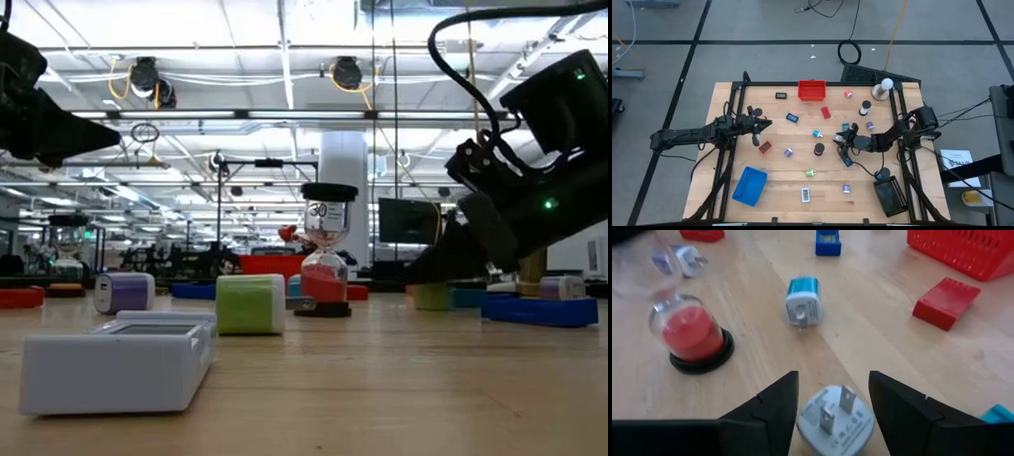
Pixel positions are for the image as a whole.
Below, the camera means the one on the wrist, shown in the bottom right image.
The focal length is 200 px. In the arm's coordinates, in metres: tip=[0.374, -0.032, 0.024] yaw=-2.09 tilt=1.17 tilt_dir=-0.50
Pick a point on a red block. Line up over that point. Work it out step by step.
Red block: pixel (944, 301)
Spot straight below the gripper: (832, 406)
Error right in the image ≈ 0.105 m
Error up in the image ≈ 0.089 m
Image right, in the arm's axes = (cos(yaw), sin(yaw)) = (cos(-2.09), sin(-2.09)) = (-0.496, -0.868)
Image up, in the arm's axes = (-sin(yaw), cos(yaw)) = (0.868, -0.496)
Move = error right · image right + error up · image up = 0.105 · (-0.496, -0.868) + 0.089 · (0.868, -0.496) = (0.025, -0.135) m
New position = tip + move = (0.374, -0.032) + (0.025, -0.135) = (0.399, -0.167) m
Length of the move = √(0.025² + (-0.135)²) = 0.137 m
Lined up before the move (within 0.02 m)? 0.137 ≥ 0.02, so no
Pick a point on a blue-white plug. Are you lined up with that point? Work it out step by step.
Blue-white plug: pixel (802, 301)
Spot straight below the gripper: (832, 406)
Error right in the image ≈ -0.019 m
Error up in the image ≈ 0.076 m
Image right, in the arm's axes = (cos(yaw), sin(yaw)) = (cos(-2.09), sin(-2.09)) = (-0.496, -0.868)
Image up, in the arm's axes = (-sin(yaw), cos(yaw)) = (0.868, -0.496)
Move = error right · image right + error up · image up = -0.019 · (-0.496, -0.868) + 0.076 · (0.868, -0.496) = (0.075, -0.021) m
New position = tip + move = (0.374, -0.032) + (0.075, -0.021) = (0.449, -0.053) m
Length of the move = √(0.075² + (-0.021)²) = 0.078 m
Lined up (within 0.02 m)? 0.078 ≥ 0.02, so no
